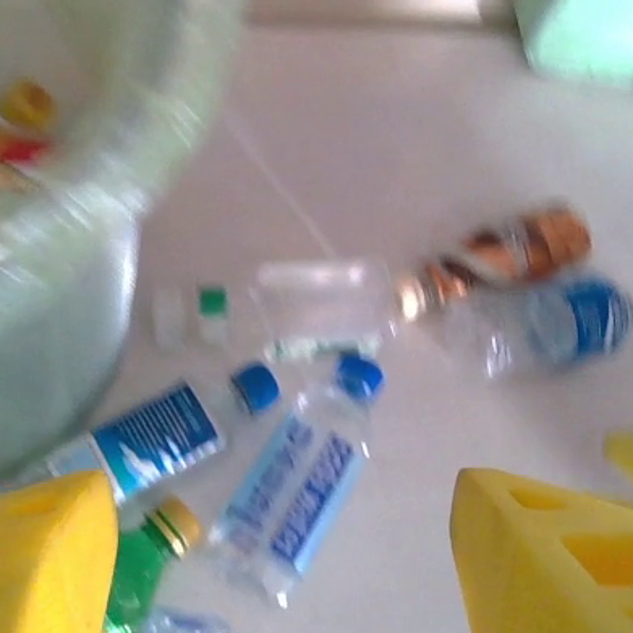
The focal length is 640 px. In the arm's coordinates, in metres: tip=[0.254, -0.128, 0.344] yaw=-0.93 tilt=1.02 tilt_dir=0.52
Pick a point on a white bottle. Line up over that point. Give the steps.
White bottle: pixel (274, 525)
Going straight down, the gripper lands at: (173, 623)
Gap right in the image ≈ 0.049 m
Gap up in the image ≈ 0.046 m
Image right, in the arm's axes = (cos(yaw), sin(yaw)) = (cos(-0.93), sin(-0.93)) = (0.598, -0.802)
Image up, in the arm's axes = (-sin(yaw), cos(yaw)) = (0.802, 0.598)
Move = gap right * image right + gap up * image up = 0.049 * (0.598, -0.802) + 0.046 * (0.802, 0.598) = (0.066, -0.012) m
Target = tip + move = (0.254, -0.128) + (0.066, -0.012) = (0.320, -0.140) m
Distance to move = sqrt(0.066^2 + (-0.012)^2) = 0.067 m
Already lined up (within 0.02 m)? 0.067 >= 0.02, so no
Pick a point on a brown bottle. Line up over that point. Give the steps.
Brown bottle: pixel (536, 243)
Going straight down, the gripper lands at: (173, 623)
Gap right in the image ≈ 0.249 m
Gap up in the image ≈ 0.251 m
Image right, in the arm's axes = (cos(yaw), sin(yaw)) = (cos(-0.93), sin(-0.93)) = (0.598, -0.802)
Image up, in the arm's axes = (-sin(yaw), cos(yaw)) = (0.802, 0.598)
Move = gap right * image right + gap up * image up = 0.249 * (0.598, -0.802) + 0.251 * (0.802, 0.598) = (0.350, -0.050) m
Target = tip + move = (0.254, -0.128) + (0.350, -0.050) = (0.604, -0.178) m
Distance to move = sqrt(0.350^2 + (-0.050)^2) = 0.354 m
Already lined up (within 0.02 m)? 0.354 >= 0.02, so no
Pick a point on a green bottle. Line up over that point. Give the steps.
Green bottle: pixel (169, 533)
Going straight down, the gripper lands at: (173, 623)
Gap right in the image ≈ -0.008 m
Gap up in the image ≈ 0.042 m
Image right, in the arm's axes = (cos(yaw), sin(yaw)) = (cos(-0.93), sin(-0.93)) = (0.598, -0.802)
Image up, in the arm's axes = (-sin(yaw), cos(yaw)) = (0.802, 0.598)
Move = gap right * image right + gap up * image up = -0.008 * (0.598, -0.802) + 0.042 * (0.802, 0.598) = (0.029, 0.032) m
Target = tip + move = (0.254, -0.128) + (0.029, 0.032) = (0.283, -0.096) m
Distance to move = sqrt(0.029^2 + 0.032^2) = 0.043 m
Already lined up (within 0.02 m)? 0.043 >= 0.02, so no
